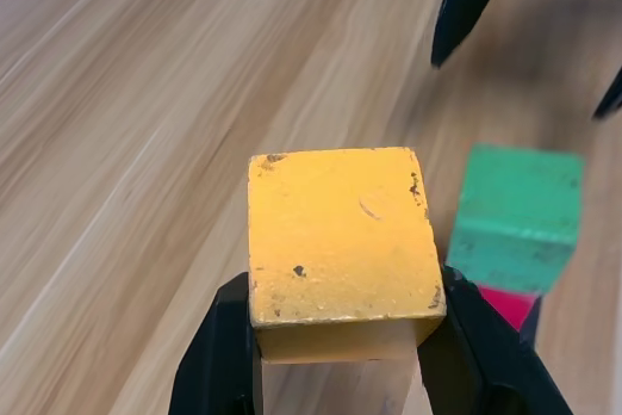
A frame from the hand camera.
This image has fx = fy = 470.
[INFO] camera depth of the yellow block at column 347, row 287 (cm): 9
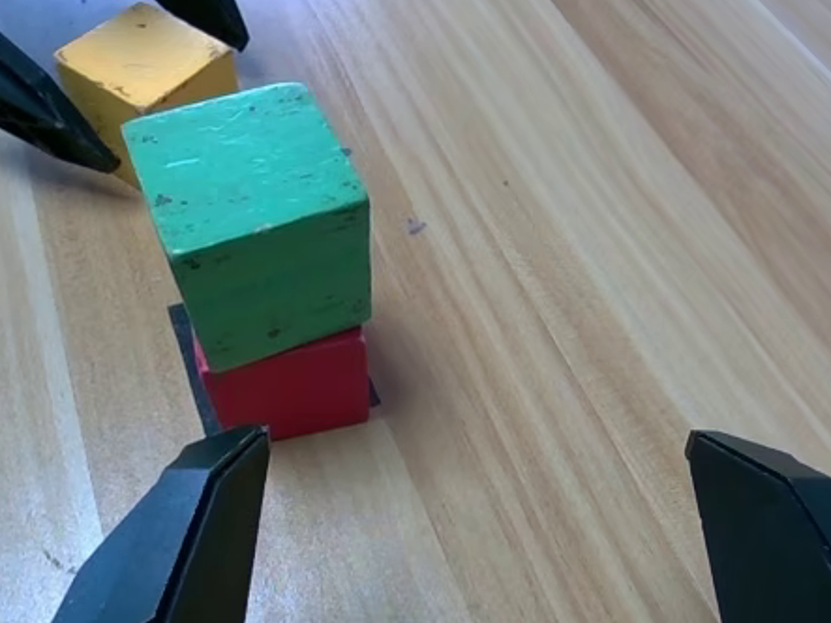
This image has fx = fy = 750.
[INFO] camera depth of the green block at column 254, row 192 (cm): 14
